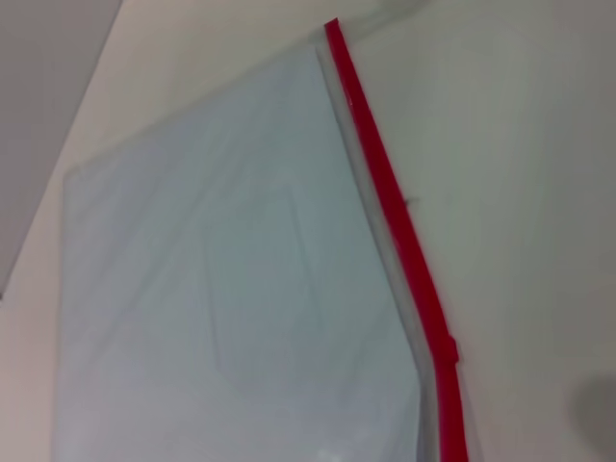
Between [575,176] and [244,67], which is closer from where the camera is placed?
[575,176]

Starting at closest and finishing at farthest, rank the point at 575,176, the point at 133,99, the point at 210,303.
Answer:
1. the point at 575,176
2. the point at 210,303
3. the point at 133,99

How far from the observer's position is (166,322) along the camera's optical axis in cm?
34.0

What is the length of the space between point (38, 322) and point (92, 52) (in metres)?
0.236

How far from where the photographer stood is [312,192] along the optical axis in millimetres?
323

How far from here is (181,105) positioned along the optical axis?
41.4 cm

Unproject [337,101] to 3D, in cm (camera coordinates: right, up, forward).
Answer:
(2.1, 7.7, 34.4)

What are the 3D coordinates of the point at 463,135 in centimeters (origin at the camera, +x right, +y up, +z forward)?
(7.9, 4.8, 28.8)

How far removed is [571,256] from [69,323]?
0.975 feet

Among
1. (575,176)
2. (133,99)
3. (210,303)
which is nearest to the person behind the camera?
(575,176)

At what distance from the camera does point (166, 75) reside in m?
0.441

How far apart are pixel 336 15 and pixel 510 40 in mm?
116

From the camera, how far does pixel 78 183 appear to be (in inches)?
17.21

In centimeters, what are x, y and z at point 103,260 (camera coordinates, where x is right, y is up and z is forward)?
(-13.0, -1.8, 38.7)

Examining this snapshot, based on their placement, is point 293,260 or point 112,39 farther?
point 112,39

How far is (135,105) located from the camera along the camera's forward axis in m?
0.445

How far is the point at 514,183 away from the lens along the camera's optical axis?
0.867ft

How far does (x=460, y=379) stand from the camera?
0.790 feet

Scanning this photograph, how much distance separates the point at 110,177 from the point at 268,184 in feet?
0.464

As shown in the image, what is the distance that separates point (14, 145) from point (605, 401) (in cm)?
40.6

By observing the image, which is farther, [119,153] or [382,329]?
[119,153]

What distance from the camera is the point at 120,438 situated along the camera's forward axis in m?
0.326

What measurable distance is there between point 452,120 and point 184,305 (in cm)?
17.9
